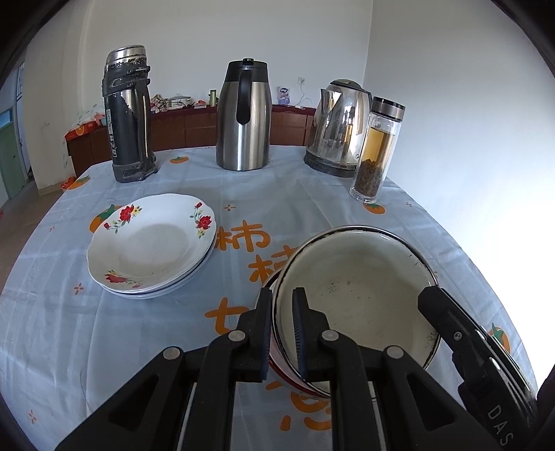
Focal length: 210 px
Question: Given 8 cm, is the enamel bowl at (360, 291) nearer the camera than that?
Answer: no

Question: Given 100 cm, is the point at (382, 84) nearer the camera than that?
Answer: no

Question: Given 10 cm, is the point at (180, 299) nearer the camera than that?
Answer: no

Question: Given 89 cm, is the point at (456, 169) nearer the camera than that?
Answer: no

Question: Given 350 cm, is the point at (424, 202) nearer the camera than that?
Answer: yes

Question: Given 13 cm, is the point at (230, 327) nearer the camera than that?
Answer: no

